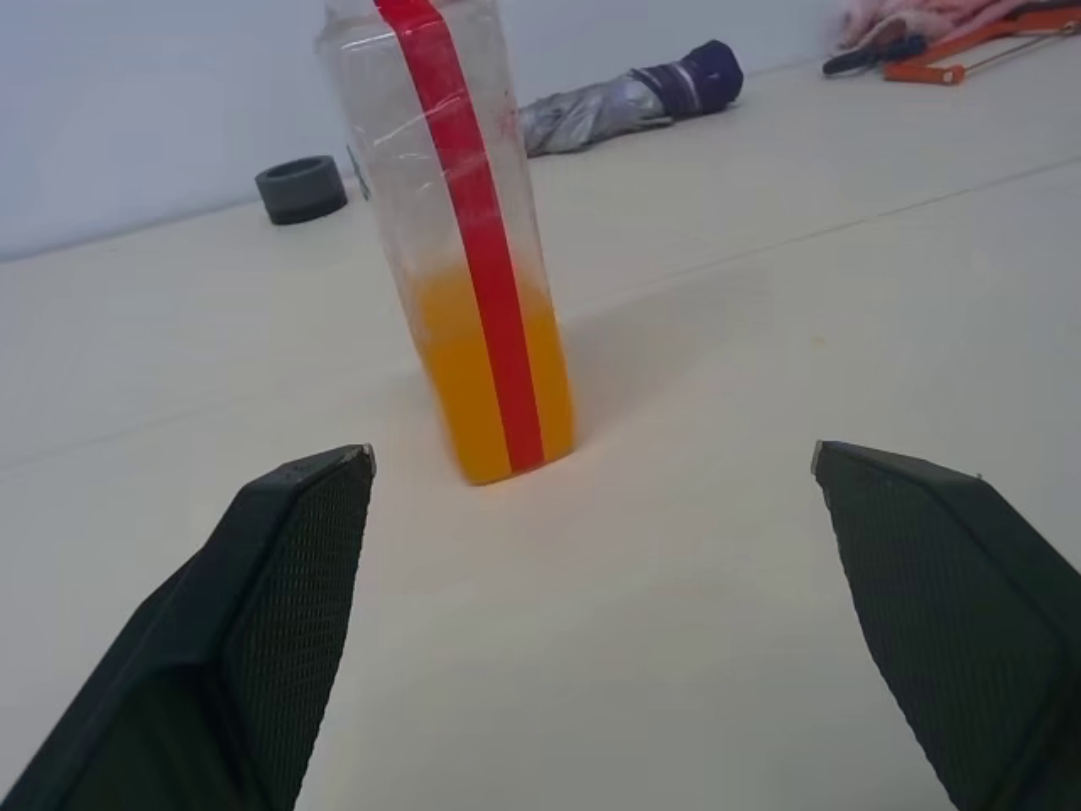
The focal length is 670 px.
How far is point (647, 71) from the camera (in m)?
0.553
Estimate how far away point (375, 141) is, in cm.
16.8
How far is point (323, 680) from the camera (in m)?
0.079
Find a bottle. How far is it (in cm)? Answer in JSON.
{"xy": [418, 68], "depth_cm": 16.0}
